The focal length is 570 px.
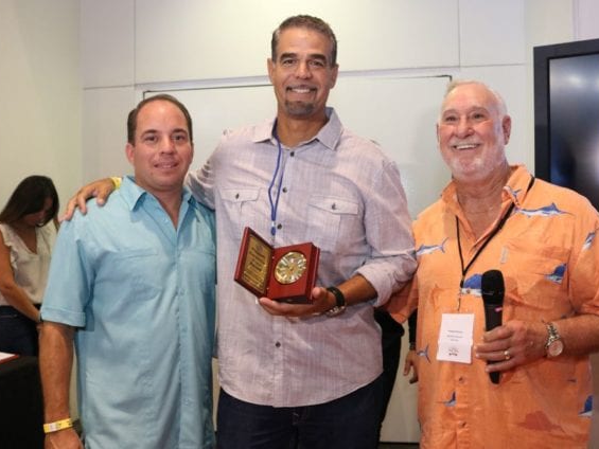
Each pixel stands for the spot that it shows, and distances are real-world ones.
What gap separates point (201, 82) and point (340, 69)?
94 centimetres

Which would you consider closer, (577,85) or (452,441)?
(452,441)

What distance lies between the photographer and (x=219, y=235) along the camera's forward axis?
5.86 ft

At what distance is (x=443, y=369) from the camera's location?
165 cm

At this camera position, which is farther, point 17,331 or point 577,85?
point 17,331

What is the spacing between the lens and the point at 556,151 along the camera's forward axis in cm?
263

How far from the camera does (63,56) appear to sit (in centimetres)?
384

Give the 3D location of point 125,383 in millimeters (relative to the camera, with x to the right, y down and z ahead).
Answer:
(-502, 461, 1642)

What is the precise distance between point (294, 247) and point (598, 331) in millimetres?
876

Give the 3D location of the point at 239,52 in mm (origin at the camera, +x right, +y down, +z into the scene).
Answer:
(-397, -1133, 3737)

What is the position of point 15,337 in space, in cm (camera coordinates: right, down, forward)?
(-163, 65, 327)

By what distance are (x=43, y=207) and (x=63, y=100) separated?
0.88 metres

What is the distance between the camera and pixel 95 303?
1700mm

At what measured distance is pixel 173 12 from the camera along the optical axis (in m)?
3.81

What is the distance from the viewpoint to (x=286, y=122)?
1805 mm

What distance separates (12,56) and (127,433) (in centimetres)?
275

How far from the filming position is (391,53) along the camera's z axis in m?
3.55

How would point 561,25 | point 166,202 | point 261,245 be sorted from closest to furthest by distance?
point 261,245 → point 166,202 → point 561,25

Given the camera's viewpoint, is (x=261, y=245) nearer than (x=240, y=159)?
Yes

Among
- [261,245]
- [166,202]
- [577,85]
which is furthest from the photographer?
[577,85]

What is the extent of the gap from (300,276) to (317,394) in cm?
42

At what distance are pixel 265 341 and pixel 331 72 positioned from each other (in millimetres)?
858

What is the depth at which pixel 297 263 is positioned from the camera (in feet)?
4.87
